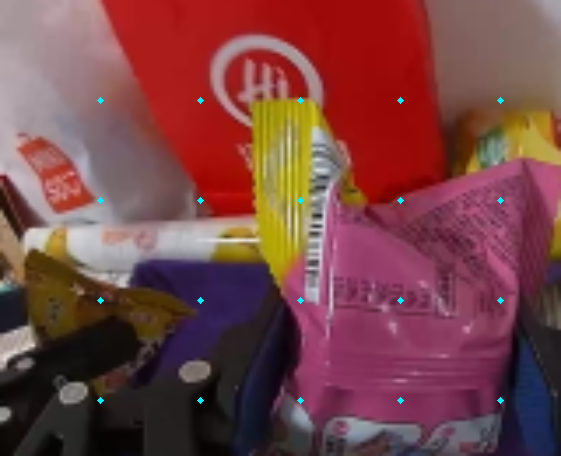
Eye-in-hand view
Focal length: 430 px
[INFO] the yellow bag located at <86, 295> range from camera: 15.0 centimetres
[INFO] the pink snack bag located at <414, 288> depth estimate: 8.1 centimetres
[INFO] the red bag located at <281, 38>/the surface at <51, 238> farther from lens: the surface at <51, 238>
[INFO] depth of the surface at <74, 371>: 13.4 centimetres
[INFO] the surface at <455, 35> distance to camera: 33.4 centimetres
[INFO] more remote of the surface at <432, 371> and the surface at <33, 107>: the surface at <33, 107>
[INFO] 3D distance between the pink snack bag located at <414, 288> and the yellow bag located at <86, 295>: 12.3 centimetres
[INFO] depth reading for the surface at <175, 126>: 35.6 centimetres
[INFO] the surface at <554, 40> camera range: 30.3 centimetres
